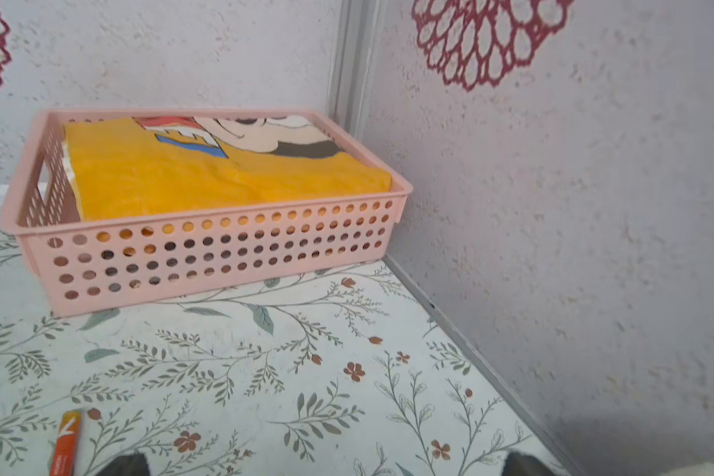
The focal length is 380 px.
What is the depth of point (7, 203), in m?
0.273
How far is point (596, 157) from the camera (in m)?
0.280
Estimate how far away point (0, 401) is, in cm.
24.7
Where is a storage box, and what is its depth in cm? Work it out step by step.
Location: (103, 264)
Opposite edges: (1, 212), (401, 212)
Size in the image = 401 - 1 = 400 px
True size ~ 32.9 cm
Depth = focal length * true size / size in the image = 380 * 32.9 / 400 = 31.3 cm
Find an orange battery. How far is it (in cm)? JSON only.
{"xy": [61, 471], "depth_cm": 21.1}
